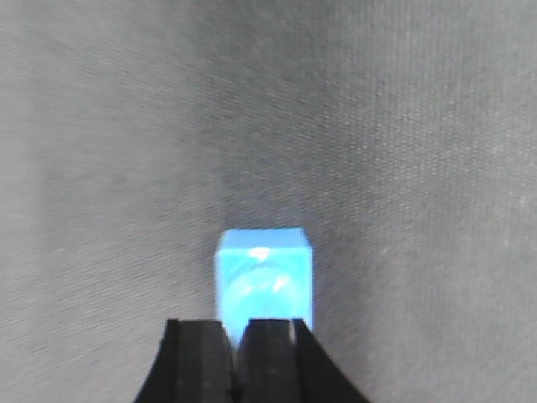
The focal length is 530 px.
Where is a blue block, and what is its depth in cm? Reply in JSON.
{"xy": [263, 266], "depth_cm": 18.0}
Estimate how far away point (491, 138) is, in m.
0.202
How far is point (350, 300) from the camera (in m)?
0.214
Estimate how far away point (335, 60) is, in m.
0.201
